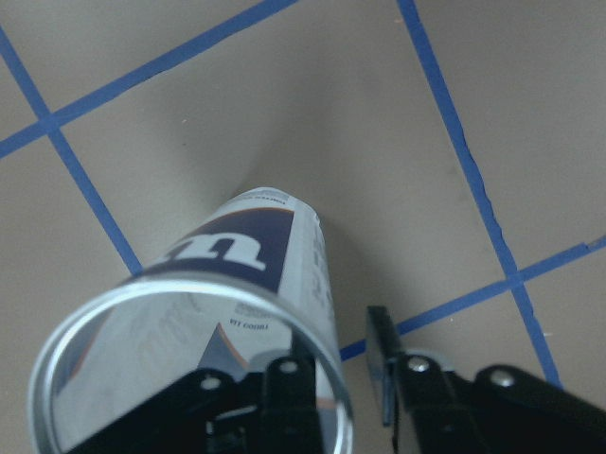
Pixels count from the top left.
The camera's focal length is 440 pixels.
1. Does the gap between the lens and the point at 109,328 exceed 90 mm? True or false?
True
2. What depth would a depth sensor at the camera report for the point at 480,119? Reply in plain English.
The camera is separated from the point at 480,119 by 293 mm.
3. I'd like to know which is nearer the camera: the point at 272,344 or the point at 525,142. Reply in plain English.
Between the point at 272,344 and the point at 525,142, the one that comes first in depth is the point at 272,344.
